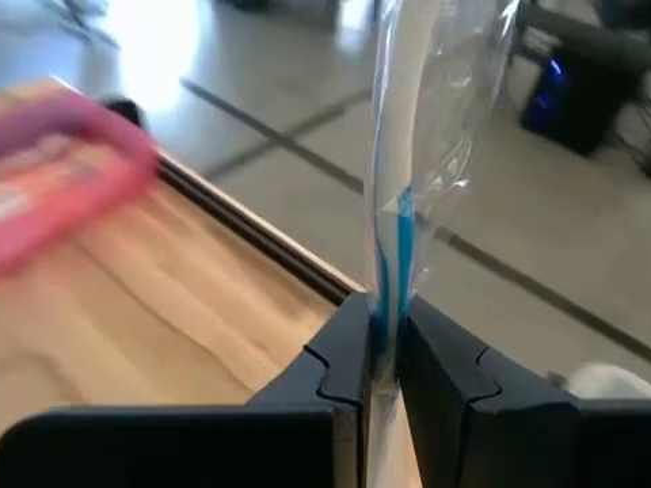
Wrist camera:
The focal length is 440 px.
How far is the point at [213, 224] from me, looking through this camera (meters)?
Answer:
0.56 m
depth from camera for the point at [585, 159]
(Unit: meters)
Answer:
2.35 m
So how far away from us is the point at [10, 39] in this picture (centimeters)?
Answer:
253 cm
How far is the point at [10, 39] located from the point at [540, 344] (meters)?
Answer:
3.10 m
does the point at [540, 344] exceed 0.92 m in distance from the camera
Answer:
yes
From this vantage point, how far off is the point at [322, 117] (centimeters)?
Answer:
233 cm
